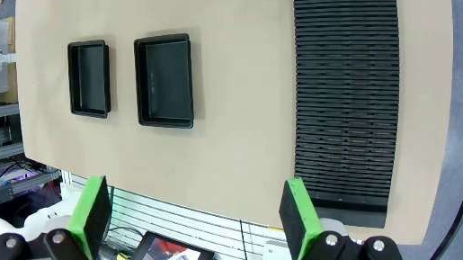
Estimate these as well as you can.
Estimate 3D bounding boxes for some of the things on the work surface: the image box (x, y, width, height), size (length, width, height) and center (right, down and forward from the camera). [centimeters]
1. black plastic tray: [134, 34, 60, 94]; [19.1, 12.6, 2.1]; [-14.4, -10.2, 66.5] cm

